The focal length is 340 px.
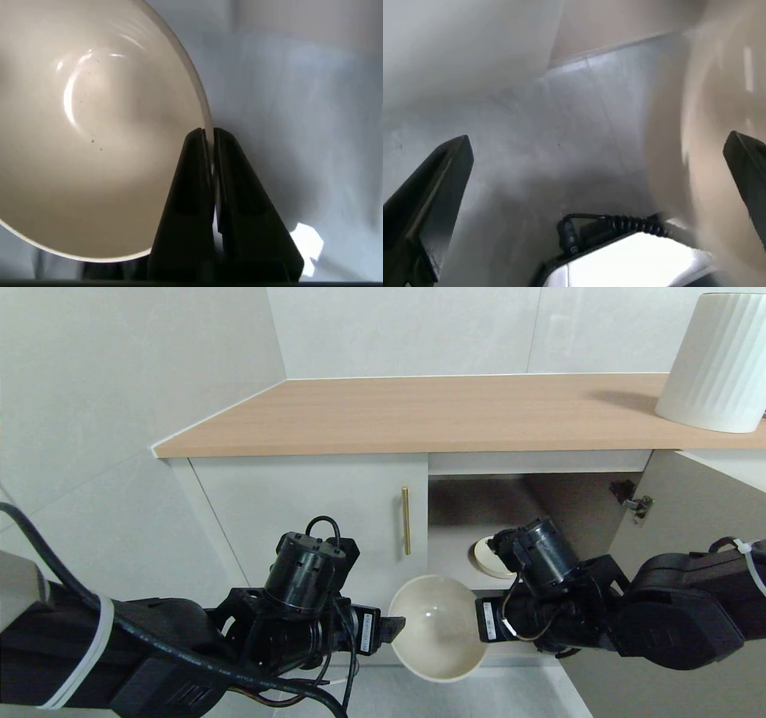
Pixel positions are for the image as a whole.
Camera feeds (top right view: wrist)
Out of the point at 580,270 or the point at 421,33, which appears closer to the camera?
the point at 421,33

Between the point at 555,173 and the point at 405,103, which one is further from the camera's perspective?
the point at 555,173

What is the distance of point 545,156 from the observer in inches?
27.26

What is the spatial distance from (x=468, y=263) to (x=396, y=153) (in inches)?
9.84

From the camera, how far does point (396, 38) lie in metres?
0.32

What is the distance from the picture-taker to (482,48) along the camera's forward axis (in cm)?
41.4

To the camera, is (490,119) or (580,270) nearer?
(580,270)

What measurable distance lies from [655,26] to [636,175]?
29.7 cm

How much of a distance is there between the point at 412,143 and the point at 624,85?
0.45m

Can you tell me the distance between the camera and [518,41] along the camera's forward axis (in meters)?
0.43

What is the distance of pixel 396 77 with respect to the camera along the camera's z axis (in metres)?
0.40

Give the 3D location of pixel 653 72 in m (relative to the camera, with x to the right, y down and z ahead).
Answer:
(0.177, -0.157, 0.760)

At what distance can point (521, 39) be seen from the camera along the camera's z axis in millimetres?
429

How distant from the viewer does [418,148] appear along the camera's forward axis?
64.7 cm

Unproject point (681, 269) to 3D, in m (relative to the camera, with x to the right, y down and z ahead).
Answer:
(0.153, 0.179, 0.471)

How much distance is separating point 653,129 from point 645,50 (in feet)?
0.58

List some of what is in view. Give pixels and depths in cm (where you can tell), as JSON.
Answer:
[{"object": "cream bowl", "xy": [764, 125]}, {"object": "pale grey tiled floor", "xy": [524, 134], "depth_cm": 68.9}]

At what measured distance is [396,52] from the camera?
0.35 m
